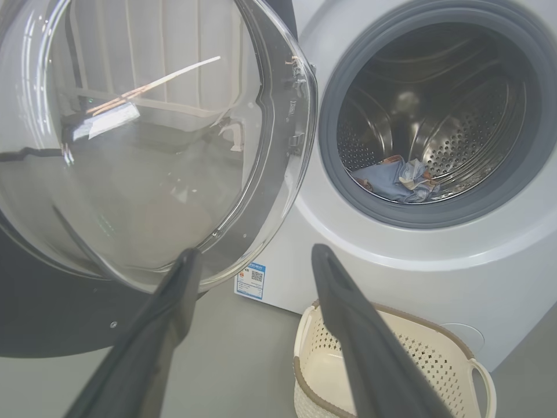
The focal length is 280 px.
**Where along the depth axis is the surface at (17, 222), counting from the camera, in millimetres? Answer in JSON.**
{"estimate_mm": 176}

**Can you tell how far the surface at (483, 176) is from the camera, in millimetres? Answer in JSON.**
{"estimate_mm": 488}

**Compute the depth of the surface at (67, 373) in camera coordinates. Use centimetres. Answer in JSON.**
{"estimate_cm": 50.0}

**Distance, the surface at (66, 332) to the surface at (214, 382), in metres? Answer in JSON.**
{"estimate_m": 0.375}

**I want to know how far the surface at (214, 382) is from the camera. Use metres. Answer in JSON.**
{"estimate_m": 0.527}

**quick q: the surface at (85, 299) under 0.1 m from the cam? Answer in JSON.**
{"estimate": false}

